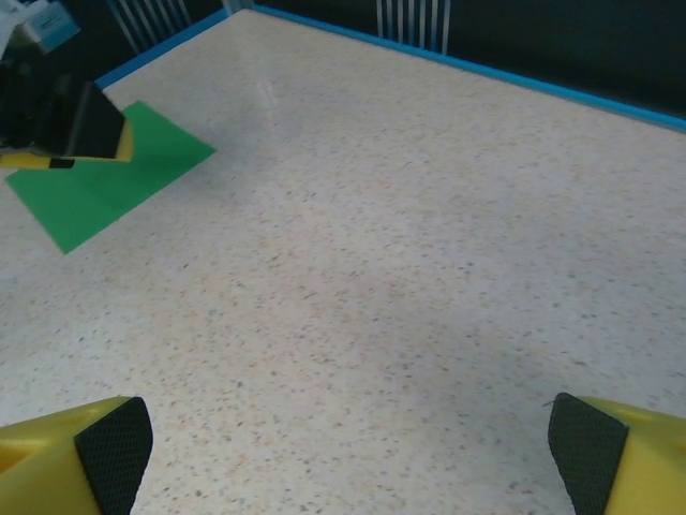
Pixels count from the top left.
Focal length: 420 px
For the spot at pixel (561, 302) versus the spot at pixel (615, 163), the deeper object is the spot at pixel (615, 163).
The distance of the spot at pixel (16, 298) from the spot at pixel (211, 384) is about 23.3 centimetres.
distance from the spot at pixel (32, 237) to the spot at pixel (615, 163) is roughly 59.7 centimetres
From the lens, the spot at pixel (135, 165) is about 49.6 centimetres away.
The spot at pixel (16, 298) lies at roughly 39.4 centimetres from the camera.
The vector from the spot at pixel (561, 302) to the spot at pixel (557, 43) has a length of 32.0 centimetres.
In this image, the depth of the spot at pixel (211, 384) is roughly 31.6 centimetres.
From the viewpoint of this photo, the spot at pixel (557, 43) is 46.4 centimetres away.
